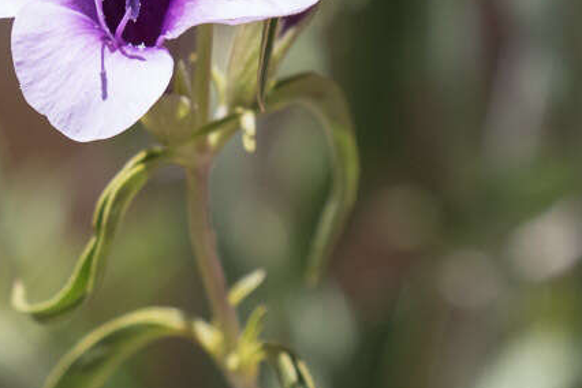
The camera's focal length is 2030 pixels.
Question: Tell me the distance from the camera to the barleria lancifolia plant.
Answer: I'd say 0.147 m.

